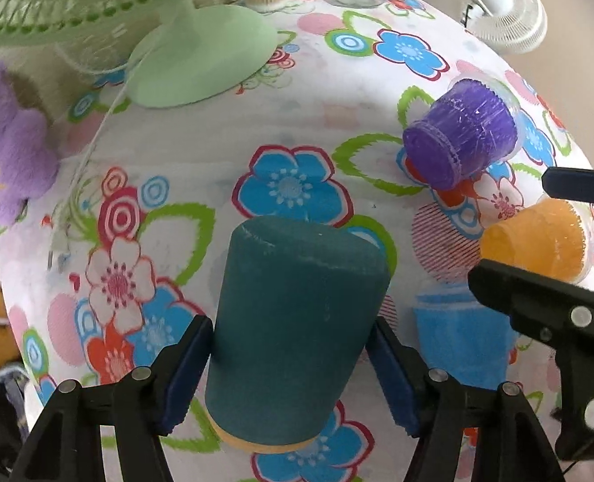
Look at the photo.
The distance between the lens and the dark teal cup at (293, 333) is 8.5 centimeters.
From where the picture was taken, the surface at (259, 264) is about 8.5 centimeters away.
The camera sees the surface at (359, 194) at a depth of 19.0 centimeters.
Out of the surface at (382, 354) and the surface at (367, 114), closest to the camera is the surface at (382, 354).
